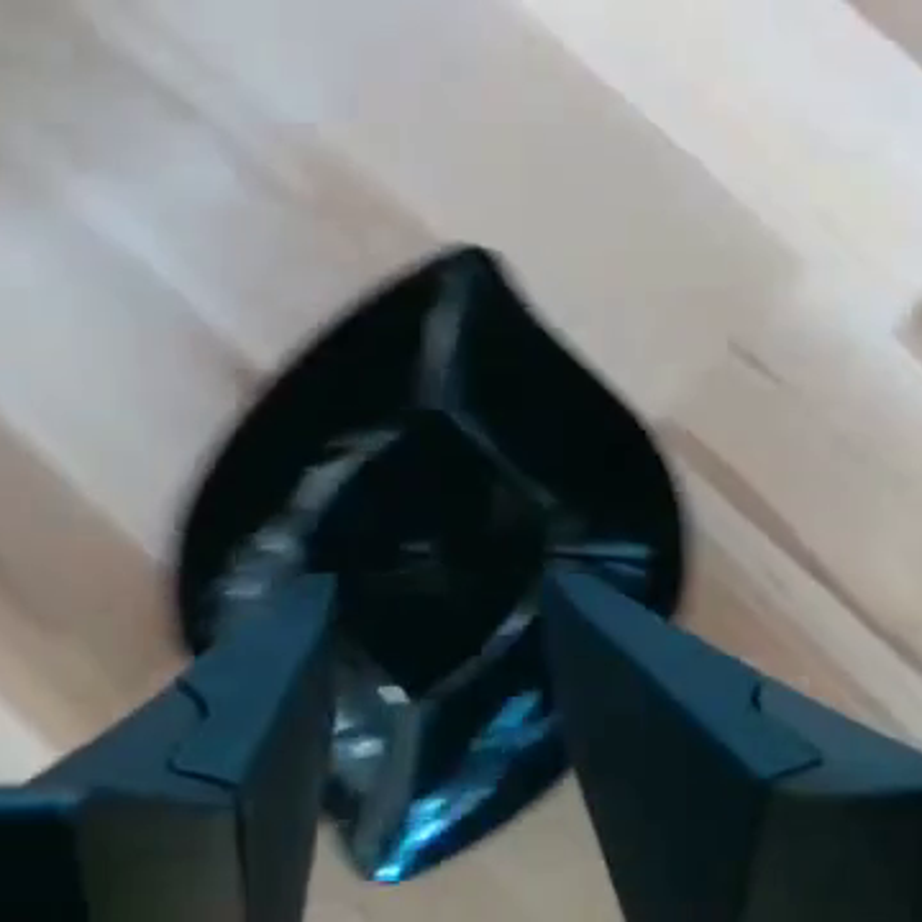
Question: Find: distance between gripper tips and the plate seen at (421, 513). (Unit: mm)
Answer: 20 millimeters

